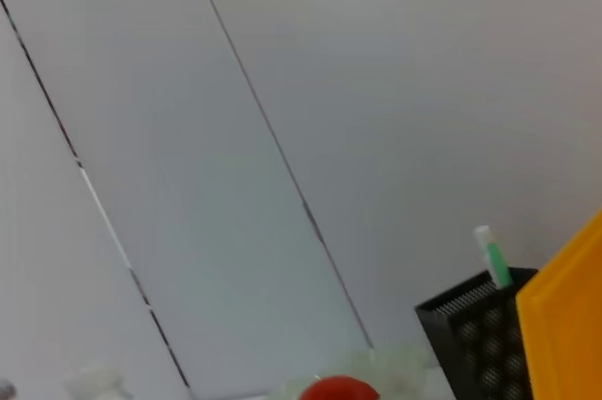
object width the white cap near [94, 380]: 0.7 inches
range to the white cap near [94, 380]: 16.5 inches
